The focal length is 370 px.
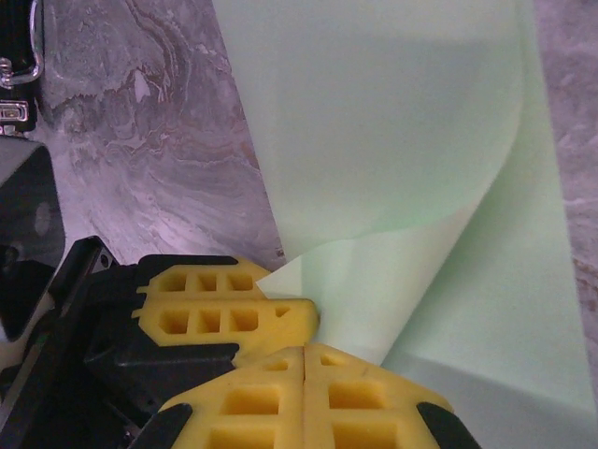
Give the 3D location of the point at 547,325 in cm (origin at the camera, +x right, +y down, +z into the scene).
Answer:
(6.0, 2.5, 8.8)

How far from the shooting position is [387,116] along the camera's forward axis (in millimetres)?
106

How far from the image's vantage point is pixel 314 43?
4.66 inches

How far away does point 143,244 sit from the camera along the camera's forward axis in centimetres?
28.3

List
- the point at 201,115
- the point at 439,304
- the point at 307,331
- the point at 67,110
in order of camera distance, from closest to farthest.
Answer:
the point at 439,304
the point at 307,331
the point at 201,115
the point at 67,110

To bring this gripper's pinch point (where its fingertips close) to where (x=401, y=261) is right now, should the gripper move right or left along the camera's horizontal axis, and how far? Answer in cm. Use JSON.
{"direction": "right", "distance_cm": 3.0}

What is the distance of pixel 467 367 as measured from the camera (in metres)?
0.106

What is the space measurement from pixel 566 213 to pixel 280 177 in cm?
9.5

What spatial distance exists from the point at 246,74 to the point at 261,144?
0.029m

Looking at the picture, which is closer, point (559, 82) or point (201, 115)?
point (559, 82)

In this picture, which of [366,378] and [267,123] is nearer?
[366,378]

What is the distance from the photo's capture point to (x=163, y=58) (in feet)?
0.631

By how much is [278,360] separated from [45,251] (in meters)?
0.091

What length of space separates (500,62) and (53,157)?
1.673 feet

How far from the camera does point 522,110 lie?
81mm

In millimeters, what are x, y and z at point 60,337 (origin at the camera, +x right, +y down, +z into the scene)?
(-79, 37, 119)

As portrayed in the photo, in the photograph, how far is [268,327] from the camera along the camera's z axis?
0.418 feet

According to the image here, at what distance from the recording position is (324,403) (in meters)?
0.064

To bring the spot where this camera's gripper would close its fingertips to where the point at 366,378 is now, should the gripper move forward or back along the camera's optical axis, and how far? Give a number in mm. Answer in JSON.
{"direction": "back", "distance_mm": 21}

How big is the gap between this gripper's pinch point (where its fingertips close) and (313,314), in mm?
44

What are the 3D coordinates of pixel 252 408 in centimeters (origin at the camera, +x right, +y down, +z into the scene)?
(-1.0, 3.7, 7.3)

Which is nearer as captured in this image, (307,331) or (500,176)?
(500,176)

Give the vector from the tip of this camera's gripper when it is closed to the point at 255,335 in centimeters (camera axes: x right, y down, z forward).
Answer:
(-1.6, 0.2, 3.1)

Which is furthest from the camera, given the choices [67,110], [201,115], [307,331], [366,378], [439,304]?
[67,110]

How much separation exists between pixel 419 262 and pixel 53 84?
0.416 metres

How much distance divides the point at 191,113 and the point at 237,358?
12.6cm

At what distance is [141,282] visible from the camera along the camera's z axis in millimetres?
139
